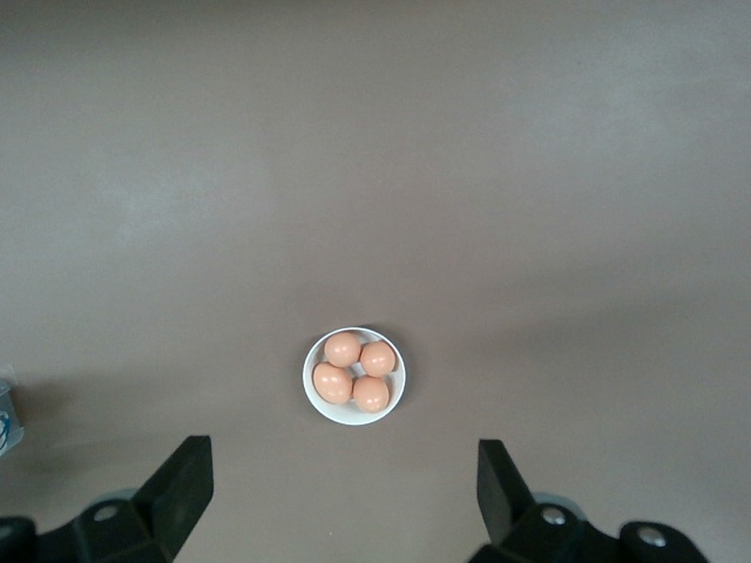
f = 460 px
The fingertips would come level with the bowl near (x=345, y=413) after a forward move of 37.1 cm.
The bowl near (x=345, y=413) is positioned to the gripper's left.
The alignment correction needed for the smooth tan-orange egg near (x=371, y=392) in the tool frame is 0.6 cm to the right and 10.8 cm down.
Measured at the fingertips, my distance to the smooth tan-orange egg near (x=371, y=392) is 36.8 cm.
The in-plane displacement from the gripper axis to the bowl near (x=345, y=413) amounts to 2.5 cm to the left and 14.1 cm down.
